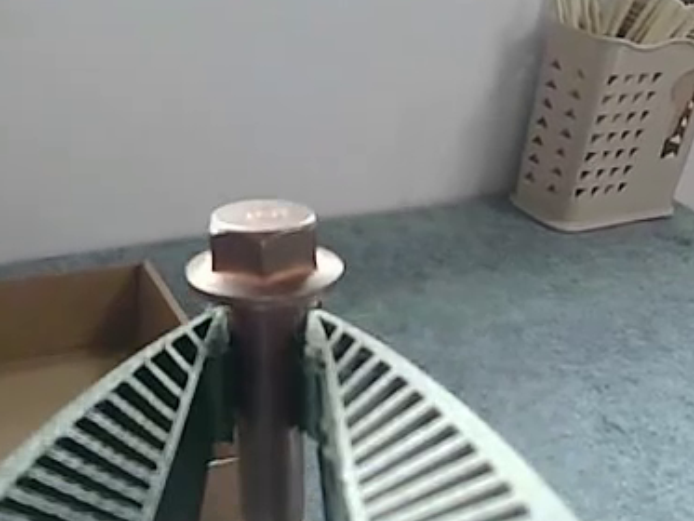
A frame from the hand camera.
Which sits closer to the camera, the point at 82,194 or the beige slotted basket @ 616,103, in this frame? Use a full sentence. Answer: Of the point at 82,194 and the beige slotted basket @ 616,103, the lower depth value goes to the point at 82,194.
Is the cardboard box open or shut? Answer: The cardboard box is open at the top.
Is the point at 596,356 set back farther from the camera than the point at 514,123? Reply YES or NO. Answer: NO.
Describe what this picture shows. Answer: A gripper with two ribbed fingers holds a shiny hex-headed bolt over a grey-green surface, with a brown open box on the left and a beige holder of sticks at the back right.
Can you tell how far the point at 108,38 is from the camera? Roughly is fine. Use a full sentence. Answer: The point at 108,38 sits 19 inches from the camera.
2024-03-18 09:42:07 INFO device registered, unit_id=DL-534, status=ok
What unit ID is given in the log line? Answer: DL-534
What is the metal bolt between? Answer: The two ribbed gripper fingers
